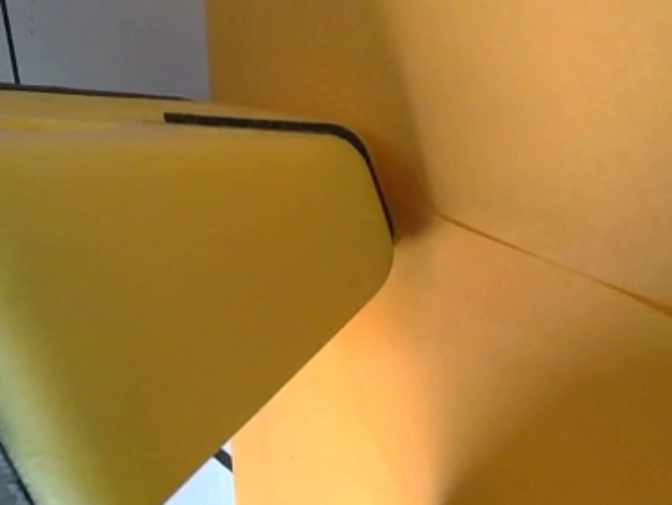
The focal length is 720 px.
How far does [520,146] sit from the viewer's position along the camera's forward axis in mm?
69

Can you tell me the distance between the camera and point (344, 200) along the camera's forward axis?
0.069 m

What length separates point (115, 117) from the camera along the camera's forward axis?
71 millimetres

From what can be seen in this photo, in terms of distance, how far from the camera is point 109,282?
55 mm

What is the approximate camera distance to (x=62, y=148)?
5.4 cm

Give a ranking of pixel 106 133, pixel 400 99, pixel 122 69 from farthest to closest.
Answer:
pixel 122 69, pixel 400 99, pixel 106 133

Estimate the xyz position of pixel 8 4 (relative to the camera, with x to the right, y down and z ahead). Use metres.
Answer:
(-0.073, -0.056, 0.175)

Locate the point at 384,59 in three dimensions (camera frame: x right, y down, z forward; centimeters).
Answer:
(0.6, -2.2, 8.2)

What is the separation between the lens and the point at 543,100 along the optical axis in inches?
2.60

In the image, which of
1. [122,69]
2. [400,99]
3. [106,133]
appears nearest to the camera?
[106,133]

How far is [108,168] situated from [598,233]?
0.137ft

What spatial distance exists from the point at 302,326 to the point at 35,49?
0.429 feet

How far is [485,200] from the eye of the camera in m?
0.074

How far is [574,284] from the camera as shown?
6.7 centimetres

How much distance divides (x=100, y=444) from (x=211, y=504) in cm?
10.4

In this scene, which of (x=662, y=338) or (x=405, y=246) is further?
(x=405, y=246)

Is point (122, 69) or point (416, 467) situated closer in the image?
point (416, 467)

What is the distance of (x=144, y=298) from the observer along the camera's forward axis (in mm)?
57

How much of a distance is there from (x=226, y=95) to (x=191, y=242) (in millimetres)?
55

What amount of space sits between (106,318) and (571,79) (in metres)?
0.044

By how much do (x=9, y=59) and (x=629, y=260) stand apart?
0.166m

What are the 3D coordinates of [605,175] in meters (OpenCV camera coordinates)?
(0.024, -0.007, 0.062)

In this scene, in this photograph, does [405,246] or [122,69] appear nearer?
[405,246]
